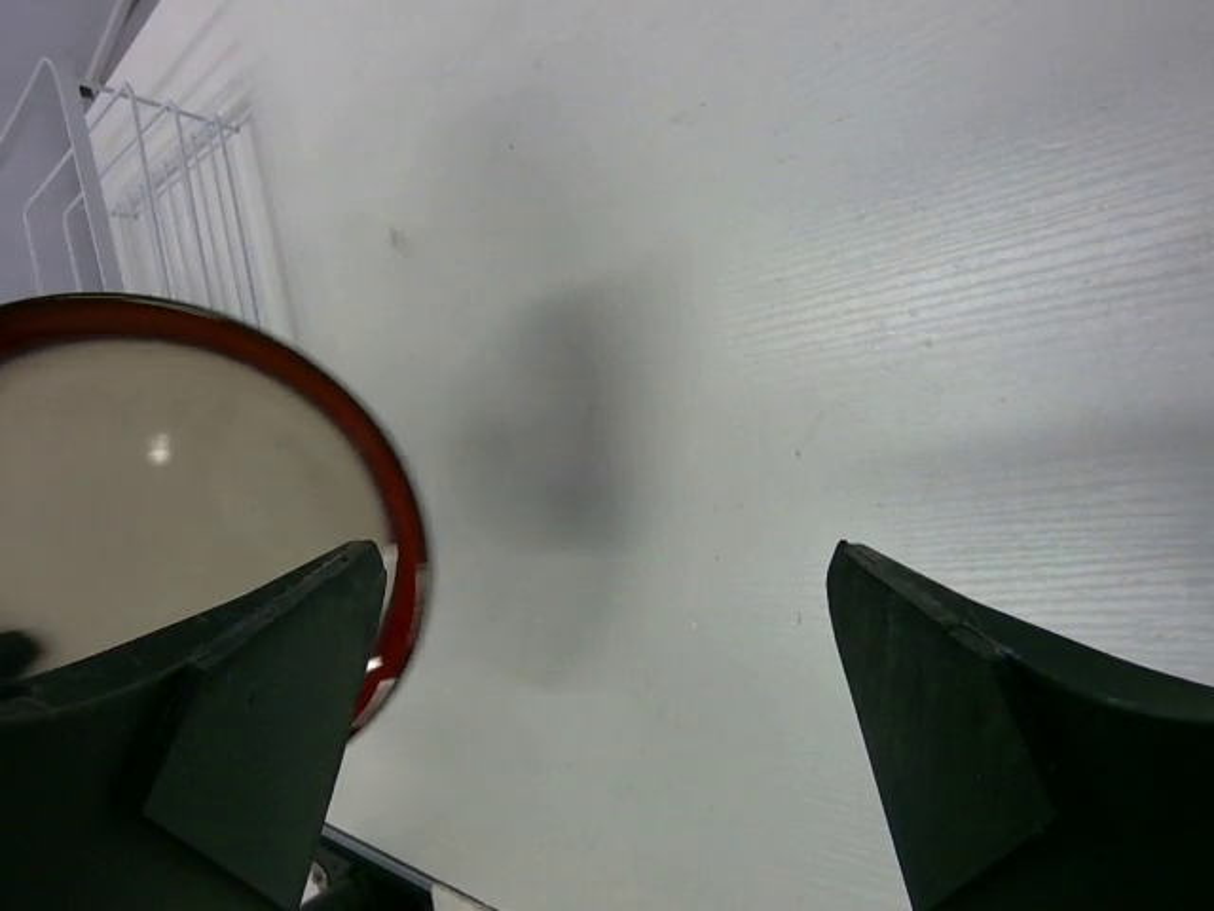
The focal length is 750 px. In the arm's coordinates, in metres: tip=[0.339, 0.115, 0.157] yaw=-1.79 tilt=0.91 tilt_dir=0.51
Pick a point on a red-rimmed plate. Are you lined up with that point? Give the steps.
Red-rimmed plate: at (186, 460)
Going straight down, the gripper lands at: (892, 434)
Gap right in the image ≈ -0.187 m
Gap up in the image ≈ -0.007 m
Image right, in the arm's axes = (cos(yaw), sin(yaw)) = (cos(-1.79), sin(-1.79)) = (-0.217, -0.976)
Image up, in the arm's axes = (-sin(yaw), cos(yaw)) = (0.976, -0.217)
Move = gap right × image right + gap up × image up = -0.187 × (-0.217, -0.976) + (-0.007) × (0.976, -0.217) = (0.034, 0.184) m
Target = tip + move = (0.339, 0.115) + (0.034, 0.184) = (0.373, 0.299) m
Length of the move = √(0.034² + 0.184²) = 0.187 m
Lined up (within 0.02 m)? 0.187 ≥ 0.02, so no
